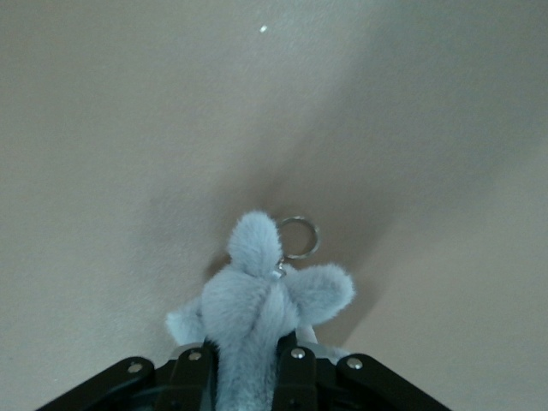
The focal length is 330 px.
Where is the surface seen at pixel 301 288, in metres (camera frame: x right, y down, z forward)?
(0.011, 0.036, 0.147)

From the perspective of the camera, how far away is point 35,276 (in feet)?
0.593

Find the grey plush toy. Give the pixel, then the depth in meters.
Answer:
[257, 300], 0.140 meters

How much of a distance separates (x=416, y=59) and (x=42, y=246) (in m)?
0.212

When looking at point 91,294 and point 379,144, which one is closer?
point 379,144

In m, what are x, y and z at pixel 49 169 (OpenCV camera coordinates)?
(-0.115, -0.019, 0.167)

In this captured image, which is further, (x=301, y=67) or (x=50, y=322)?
(x=50, y=322)

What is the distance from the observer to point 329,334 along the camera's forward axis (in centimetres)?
18.4

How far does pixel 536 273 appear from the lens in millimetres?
174

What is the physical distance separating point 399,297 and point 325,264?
4.5 centimetres

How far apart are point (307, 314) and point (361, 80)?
0.110m

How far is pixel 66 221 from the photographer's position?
0.567 feet

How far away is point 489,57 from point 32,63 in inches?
8.42

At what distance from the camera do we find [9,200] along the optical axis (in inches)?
6.73

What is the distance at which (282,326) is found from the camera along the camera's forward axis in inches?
5.34

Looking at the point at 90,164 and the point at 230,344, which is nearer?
the point at 230,344

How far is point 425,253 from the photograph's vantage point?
0.174m

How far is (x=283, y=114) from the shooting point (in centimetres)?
15.9
